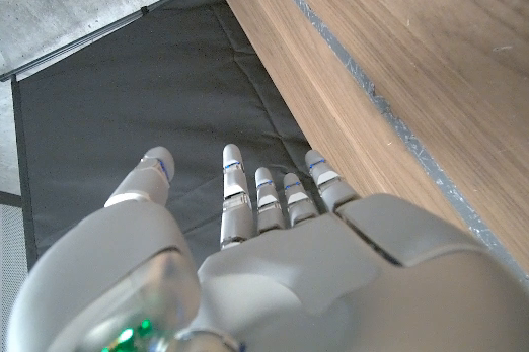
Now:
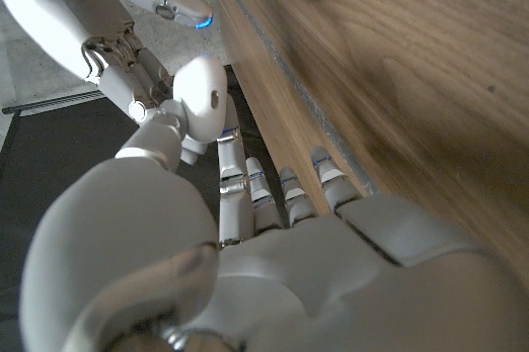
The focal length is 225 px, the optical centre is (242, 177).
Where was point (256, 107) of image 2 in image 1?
[246, 20]
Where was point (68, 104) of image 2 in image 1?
[58, 59]
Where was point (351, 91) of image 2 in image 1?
out of view
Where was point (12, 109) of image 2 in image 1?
[7, 75]
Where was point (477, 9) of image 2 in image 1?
out of view
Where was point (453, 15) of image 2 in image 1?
out of view
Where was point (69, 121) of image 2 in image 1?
[65, 76]
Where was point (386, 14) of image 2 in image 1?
out of view
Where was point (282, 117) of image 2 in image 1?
[272, 23]
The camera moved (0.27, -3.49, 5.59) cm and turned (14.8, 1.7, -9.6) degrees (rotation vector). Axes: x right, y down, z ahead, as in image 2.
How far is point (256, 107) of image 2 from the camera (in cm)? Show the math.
Match in image 1: (246, 20)
Lens distortion: small, but non-square pixels can throw off triangulation
Depth by eye ≈ 61.0 cm
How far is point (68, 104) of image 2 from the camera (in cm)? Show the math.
Match in image 1: (58, 59)
Lens distortion: small, but non-square pixels can throw off triangulation
Depth by eye ≈ 78.8 cm
